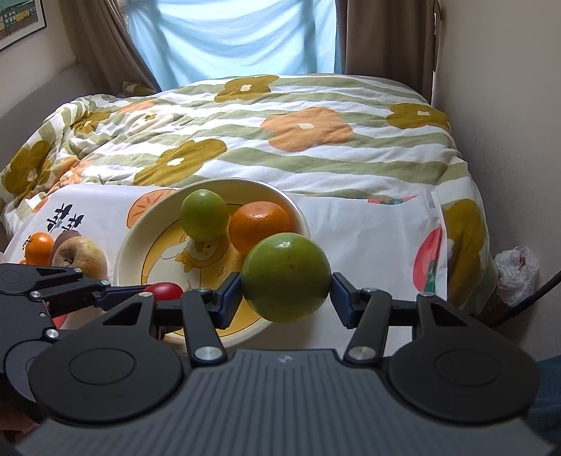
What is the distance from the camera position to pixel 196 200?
0.247 metres

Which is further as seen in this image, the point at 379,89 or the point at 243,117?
the point at 379,89

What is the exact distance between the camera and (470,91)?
2.331 feet

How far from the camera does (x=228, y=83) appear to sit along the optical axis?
1.110 m

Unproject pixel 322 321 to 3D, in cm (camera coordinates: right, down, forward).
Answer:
(3.3, 8.9, 20.7)

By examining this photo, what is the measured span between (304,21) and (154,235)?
1.400m

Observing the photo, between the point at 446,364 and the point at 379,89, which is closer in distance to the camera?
the point at 446,364

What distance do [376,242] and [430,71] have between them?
1209 millimetres

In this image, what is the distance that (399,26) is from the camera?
925 millimetres

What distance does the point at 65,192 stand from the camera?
397 millimetres

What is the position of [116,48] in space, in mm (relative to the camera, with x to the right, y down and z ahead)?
(-1084, -1083, 1173)

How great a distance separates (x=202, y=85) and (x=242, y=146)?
0.667m

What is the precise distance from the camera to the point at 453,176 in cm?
53.0

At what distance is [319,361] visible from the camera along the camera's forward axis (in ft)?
0.175

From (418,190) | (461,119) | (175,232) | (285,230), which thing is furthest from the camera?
(461,119)

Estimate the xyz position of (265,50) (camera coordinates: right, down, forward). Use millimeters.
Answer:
(-105, -942, 1277)

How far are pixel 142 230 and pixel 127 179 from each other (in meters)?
0.580

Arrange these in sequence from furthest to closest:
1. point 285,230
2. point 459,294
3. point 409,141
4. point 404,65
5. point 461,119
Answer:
point 404,65
point 461,119
point 409,141
point 459,294
point 285,230

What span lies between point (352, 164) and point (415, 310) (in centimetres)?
58.6

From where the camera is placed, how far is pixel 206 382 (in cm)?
4.5

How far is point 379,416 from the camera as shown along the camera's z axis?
3.5 centimetres

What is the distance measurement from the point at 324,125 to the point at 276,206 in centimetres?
60.4

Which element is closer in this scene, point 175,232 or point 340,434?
point 340,434
